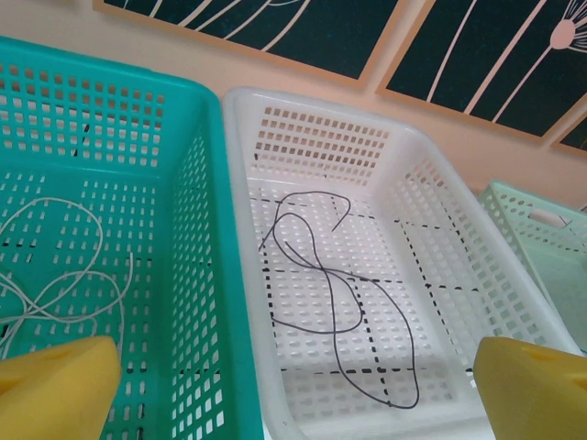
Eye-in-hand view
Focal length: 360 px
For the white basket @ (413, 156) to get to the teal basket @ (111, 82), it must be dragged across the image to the left.
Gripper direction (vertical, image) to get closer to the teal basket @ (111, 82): up.
